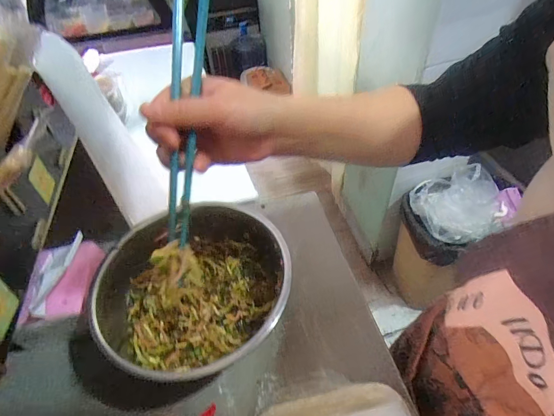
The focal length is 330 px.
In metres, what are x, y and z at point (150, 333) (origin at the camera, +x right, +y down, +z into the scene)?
(-0.145, 0.145, 0.382)

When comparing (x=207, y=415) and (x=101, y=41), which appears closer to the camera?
(x=207, y=415)

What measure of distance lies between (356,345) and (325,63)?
1321mm

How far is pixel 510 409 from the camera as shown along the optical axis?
0.708 ft

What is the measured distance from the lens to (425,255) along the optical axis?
107.0 cm

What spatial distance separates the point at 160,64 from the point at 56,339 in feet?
3.53

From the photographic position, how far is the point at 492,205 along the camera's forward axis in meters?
1.09

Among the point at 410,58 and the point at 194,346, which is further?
the point at 410,58

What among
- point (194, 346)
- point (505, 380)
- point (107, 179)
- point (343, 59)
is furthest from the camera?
point (343, 59)

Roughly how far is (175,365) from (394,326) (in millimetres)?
1140

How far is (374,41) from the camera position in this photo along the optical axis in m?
0.92

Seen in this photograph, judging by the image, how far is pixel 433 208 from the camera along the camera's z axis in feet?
3.76

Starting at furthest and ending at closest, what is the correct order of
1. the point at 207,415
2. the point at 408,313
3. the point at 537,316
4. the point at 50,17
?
the point at 50,17 → the point at 408,313 → the point at 207,415 → the point at 537,316

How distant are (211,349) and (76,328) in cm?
18.0

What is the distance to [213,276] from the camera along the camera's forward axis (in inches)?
17.63

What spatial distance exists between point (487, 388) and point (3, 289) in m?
0.32

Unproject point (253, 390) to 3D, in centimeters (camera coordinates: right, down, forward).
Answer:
(-2.6, 19.7, 36.0)

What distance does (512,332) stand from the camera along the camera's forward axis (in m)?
0.21

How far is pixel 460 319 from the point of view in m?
0.23

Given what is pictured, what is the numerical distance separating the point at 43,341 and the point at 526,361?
0.48m

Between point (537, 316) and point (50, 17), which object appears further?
point (50, 17)

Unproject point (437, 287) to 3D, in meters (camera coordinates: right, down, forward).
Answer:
(0.648, 0.319, 1.339)

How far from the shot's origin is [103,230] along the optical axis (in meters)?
0.55
